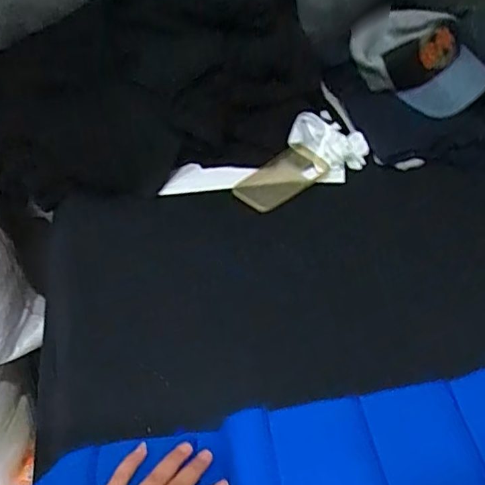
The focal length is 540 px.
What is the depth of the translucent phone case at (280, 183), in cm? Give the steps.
Edges: (245, 204), (316, 155)
Real size ≈ 14.3 cm
Size in the image = sqrt((316 - 245)^2 + (204 - 155)^2) = 86 px
Distance = focal length * real size / size in the image = 540 * 14.3 / 86 = 89.8 cm
